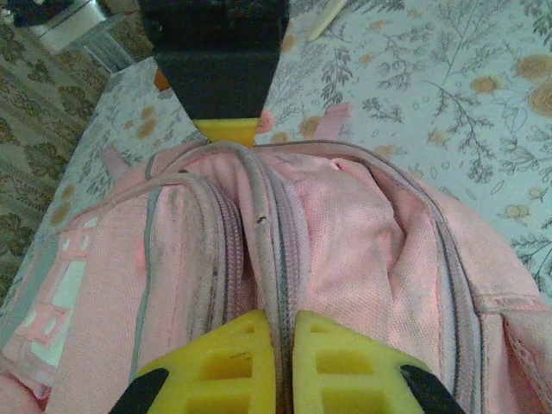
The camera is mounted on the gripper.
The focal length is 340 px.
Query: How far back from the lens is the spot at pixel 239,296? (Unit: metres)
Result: 0.109
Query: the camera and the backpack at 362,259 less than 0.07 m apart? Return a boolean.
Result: false
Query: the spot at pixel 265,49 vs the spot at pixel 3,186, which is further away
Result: spot at pixel 3,186
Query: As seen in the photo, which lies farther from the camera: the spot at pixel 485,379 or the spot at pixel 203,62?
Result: spot at pixel 203,62
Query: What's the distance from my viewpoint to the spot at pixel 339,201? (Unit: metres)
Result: 0.120
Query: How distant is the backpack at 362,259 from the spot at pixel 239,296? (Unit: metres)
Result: 0.042
